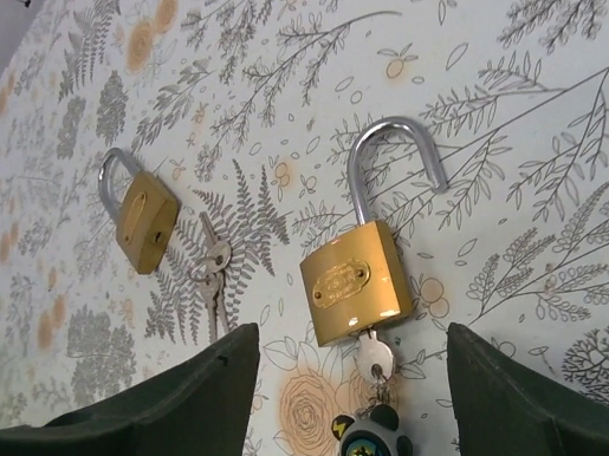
If a crop box centered on the brass padlock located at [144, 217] were slid until it was centered on the shackle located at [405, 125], would it slide right or left?
right
Which way should the brass padlock slide to get closer to the centre of the photo, right or left?
right
Suppose a leash fixed at the camera lets a toy go as far as the brass padlock at most. Could the toy get to the shackle?
yes
Plotting raw top-origin pixel (x, y) centers on a standard y-up chart, which point sits nearer the chart's bottom, the shackle or the brass padlock?
the shackle
Suppose a lens blur is added that grows stronger with distance from the camera. Which of the brass padlock or the shackle would be less blurred?
the shackle
